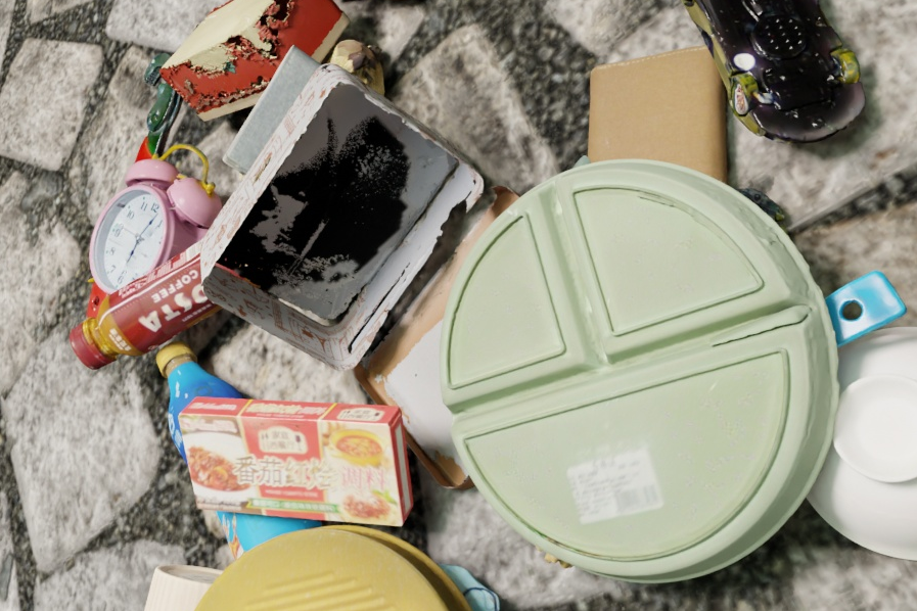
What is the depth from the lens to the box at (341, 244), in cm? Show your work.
Edges: (293, 52), (467, 487)
Actual span parallel to the image plane ≈ 32.2 cm
Span in the image = √((467 − 293)² + (487 − 52)²) = 469 px
Focal length ≈ 940 px
Distance = focal length × actual span ÷ span in the image = 940 × 32.2 ÷ 469 = 64.5 cm
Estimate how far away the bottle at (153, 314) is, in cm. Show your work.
Edges: (74, 353), (202, 277)
Actual span parallel to the image plane ≈ 12.2 cm
Span in the image = √((202 − 74)² + (353 − 277)²) = 149 px
Distance = focal length × actual span ÷ span in the image = 940 × 12.2 ÷ 149 = 77.0 cm
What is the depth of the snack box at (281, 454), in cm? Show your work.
Edges: (184, 457), (409, 468)
Actual span parallel to the image plane ≈ 14.9 cm
Span in the image = √((409 − 184)² + (468 − 457)²) = 225 px
Distance = focal length × actual span ÷ span in the image = 940 × 14.9 ÷ 225 = 62.2 cm
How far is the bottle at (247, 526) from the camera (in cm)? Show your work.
Edges: (170, 341), (275, 538)
Actual span parallel to the image plane ≈ 17.1 cm
Span in the image = √((275 − 170)² + (538 − 341)²) = 223 px
Distance = focal length × actual span ÷ span in the image = 940 × 17.1 ÷ 223 = 72.1 cm
